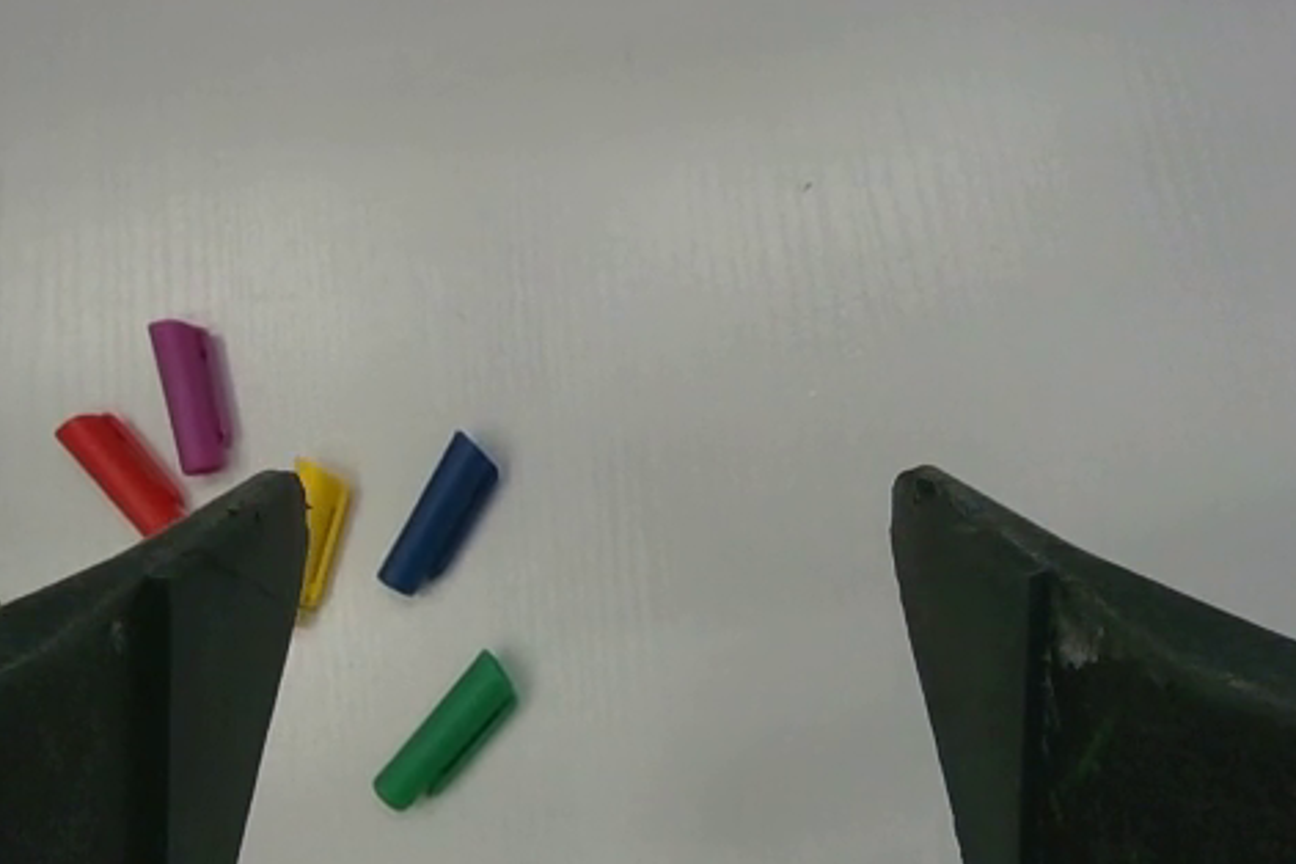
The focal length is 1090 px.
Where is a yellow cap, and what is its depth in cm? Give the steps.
Pixel: (331, 488)
Opposite edges: (321, 465), (326, 592)
Size in pixels = √((326 − 321)² + (592 − 465)²) = 127 px
True size ≈ 3.2 cm
Depth = focal length × true size ÷ size in pixels = 1090 × 3.2 ÷ 127 = 27.5 cm
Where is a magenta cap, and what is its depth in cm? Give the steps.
Pixel: (180, 342)
Opposite edges: (177, 319), (212, 472)
Size in pixels = √((212 − 177)² + (472 − 319)²) = 157 px
True size ≈ 4.2 cm
Depth = focal length × true size ÷ size in pixels = 1090 × 4.2 ÷ 157 = 29.2 cm
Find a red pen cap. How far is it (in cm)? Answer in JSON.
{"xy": [119, 460], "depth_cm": 27.9}
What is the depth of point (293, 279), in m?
0.29
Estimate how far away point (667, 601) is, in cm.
26.4
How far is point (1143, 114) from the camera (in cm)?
27.4
